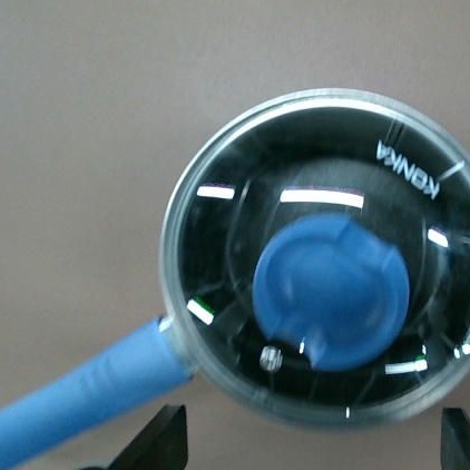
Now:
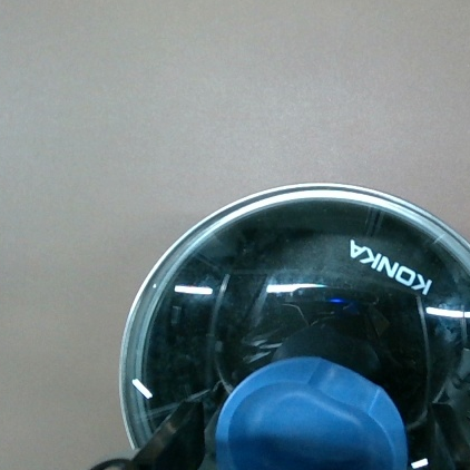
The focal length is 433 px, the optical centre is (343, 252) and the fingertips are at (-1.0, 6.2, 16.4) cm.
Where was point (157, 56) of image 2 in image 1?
out of view
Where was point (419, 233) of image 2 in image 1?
[432, 146]
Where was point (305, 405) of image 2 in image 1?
[329, 259]
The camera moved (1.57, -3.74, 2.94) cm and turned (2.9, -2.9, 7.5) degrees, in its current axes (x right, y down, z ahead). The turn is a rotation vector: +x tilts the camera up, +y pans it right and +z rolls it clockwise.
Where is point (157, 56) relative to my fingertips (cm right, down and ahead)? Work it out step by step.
In image 1: out of view, so can't triangulate
Depth by eye ≈ 25.4 cm
Right of the camera = (x − centre x) × depth ÷ focal length = (157 − 343) × 25.4 ÷ 433 = -10.9 cm
Down from the camera = (y − centre y) × depth ÷ focal length = (56 − 252) × 25.4 ÷ 433 = -11.5 cm
Offset = (right, down, depth) − fingertips = (-10.9, -11.5, 25.4) − (-1.0, 6.2, 16.4) = (-9.9, -17.7, 9.0) cm
Between the fingers? no
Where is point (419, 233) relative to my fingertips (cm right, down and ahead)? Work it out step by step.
In image 1: (432, 146)
Lens distortion: small
With the camera's turn undone = (432, 146) rotated by (-2.9, 2.9, -7.5) degrees = (441, 156)
Parallax in y = 156 − 233 = -77 px
Pixels from centre = 156 − 252 = -96 px
Depth = (focal length × move down − pixels from centre × move ahead) ÷ parallax = (433 × (-3.74) − (-96) × 2.94) ÷ (-77) = (-1619.42 − (-282.24)) ÷ (-77) = -1337.18 ÷ (-77) = 17.4 cm
Right of the camera = (x − centre x) × depth ÷ focal length = (419 − 343) × 17.4 ÷ 433 = 3.1 cm
Down from the camera = (y − centre y) × depth ÷ focal length = (233 − 252) × 17.4 ÷ 433 = -0.8 cm
Offset = (right, down, depth) − fingertips = (3.1, -0.8, 17.4) − (-1.0, 6.2, 16.4) = (4.1, -7.0, 1.0) cm
Between the fingers? no
